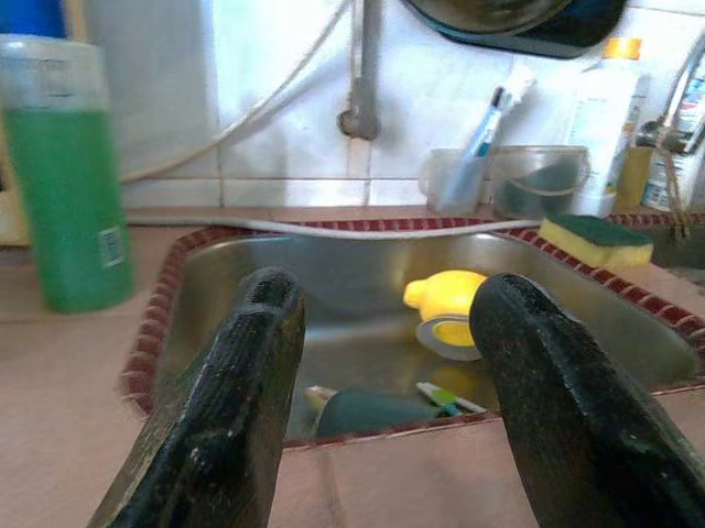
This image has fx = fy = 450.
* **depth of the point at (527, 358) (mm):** 79
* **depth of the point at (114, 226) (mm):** 302
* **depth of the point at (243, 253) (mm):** 486
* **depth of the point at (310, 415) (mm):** 441
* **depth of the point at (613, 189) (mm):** 588
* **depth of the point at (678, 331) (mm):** 353
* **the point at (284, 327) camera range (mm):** 80
